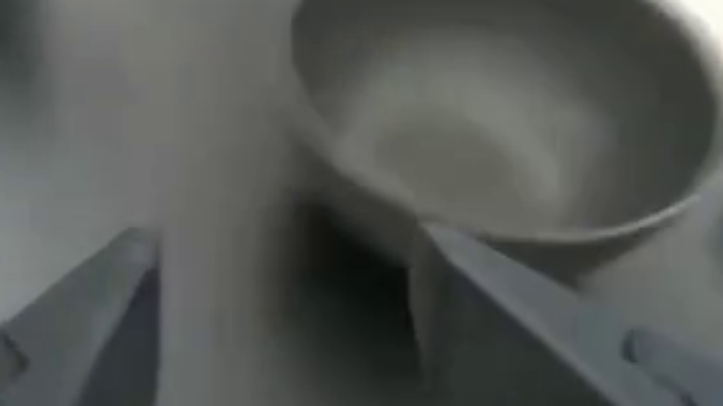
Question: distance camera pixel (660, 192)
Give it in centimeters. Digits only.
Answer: 28.9

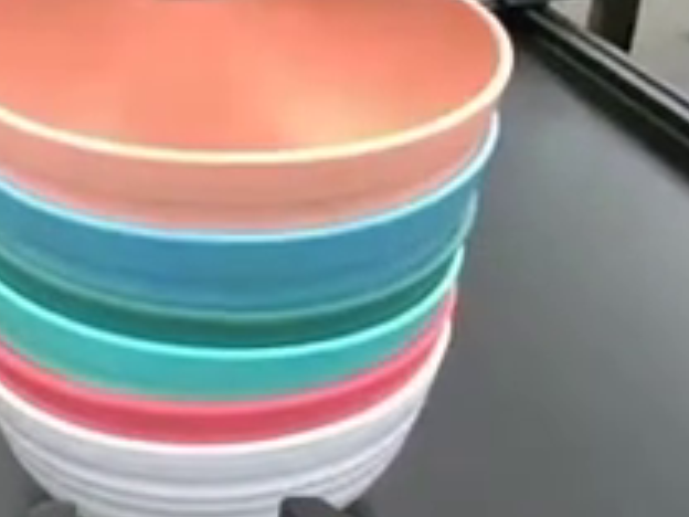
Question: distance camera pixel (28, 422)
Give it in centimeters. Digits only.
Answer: 28.8

